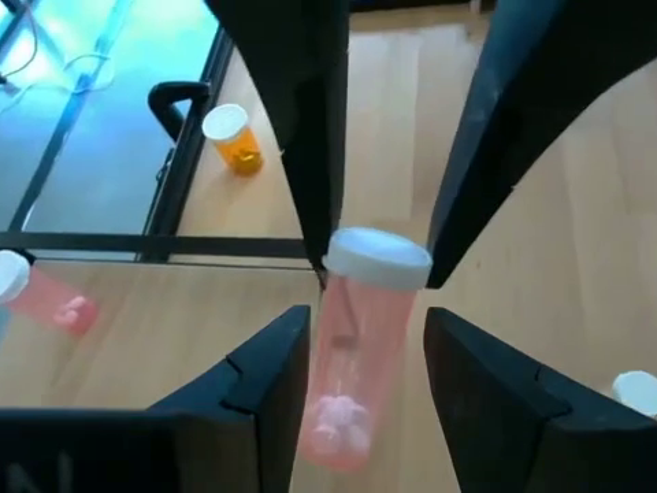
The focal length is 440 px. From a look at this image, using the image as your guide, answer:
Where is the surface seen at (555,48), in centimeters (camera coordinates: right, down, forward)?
(4.4, -3.8, 8.5)

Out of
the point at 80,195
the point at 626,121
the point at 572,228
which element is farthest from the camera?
the point at 80,195

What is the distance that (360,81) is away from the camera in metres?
0.540

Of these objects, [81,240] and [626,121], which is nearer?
[81,240]

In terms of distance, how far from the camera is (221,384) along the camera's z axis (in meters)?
0.066

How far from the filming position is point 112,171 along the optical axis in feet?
5.843

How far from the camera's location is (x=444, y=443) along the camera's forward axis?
334 mm

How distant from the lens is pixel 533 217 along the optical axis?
412 millimetres

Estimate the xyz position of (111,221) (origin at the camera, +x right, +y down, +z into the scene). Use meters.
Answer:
(-0.811, -0.095, 1.652)

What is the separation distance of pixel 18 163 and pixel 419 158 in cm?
205.8

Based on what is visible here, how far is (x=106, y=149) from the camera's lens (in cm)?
185.7

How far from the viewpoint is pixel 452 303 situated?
38.6cm

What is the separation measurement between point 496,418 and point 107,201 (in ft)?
6.128

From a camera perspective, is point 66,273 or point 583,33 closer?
point 583,33

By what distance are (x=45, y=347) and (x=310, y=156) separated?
24.6cm

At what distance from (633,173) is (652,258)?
90 millimetres

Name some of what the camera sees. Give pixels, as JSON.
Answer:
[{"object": "pink bottle", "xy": [353, 358]}]

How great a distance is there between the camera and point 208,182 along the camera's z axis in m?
0.500
